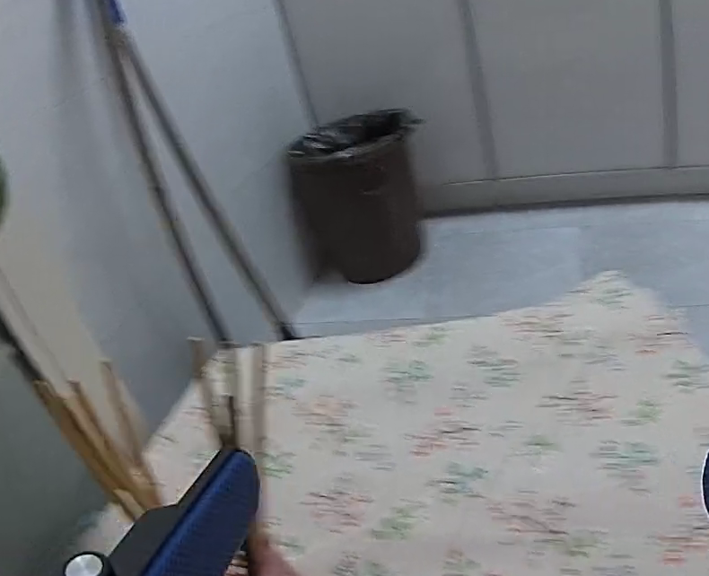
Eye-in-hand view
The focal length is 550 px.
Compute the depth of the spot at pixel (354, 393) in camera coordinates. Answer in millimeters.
Looks like 514 mm.
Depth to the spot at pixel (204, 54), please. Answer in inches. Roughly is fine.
36 in, roughly.
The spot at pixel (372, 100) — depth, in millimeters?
Approximately 1195 mm.
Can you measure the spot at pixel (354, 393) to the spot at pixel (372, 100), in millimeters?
Roughly 856 mm.
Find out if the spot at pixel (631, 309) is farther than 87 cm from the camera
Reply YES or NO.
NO
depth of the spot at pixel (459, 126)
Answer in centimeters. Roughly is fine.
Around 117 cm.
